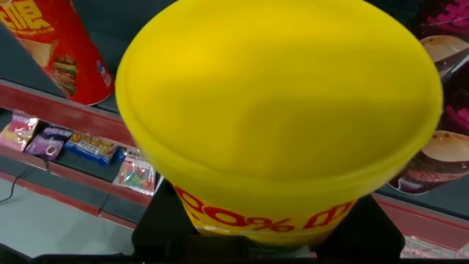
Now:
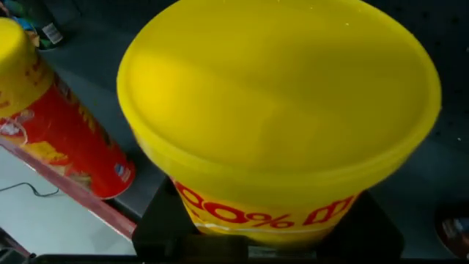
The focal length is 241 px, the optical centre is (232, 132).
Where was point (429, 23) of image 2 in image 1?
out of view
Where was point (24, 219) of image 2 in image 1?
out of view
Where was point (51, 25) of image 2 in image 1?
out of view
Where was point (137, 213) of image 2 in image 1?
hidden
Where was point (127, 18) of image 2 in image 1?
out of view
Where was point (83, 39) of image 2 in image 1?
out of view
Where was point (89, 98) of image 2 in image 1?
hidden
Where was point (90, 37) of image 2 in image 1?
out of view
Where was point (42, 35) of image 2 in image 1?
out of view
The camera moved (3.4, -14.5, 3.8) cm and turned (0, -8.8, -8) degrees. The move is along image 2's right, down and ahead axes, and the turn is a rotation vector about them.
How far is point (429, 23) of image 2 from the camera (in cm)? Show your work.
Same point in image 1: out of view, so can't triangulate
Depth ~ 24.3 cm
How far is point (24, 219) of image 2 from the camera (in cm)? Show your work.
Same point in image 1: out of view, so can't triangulate
Depth ~ 120.5 cm
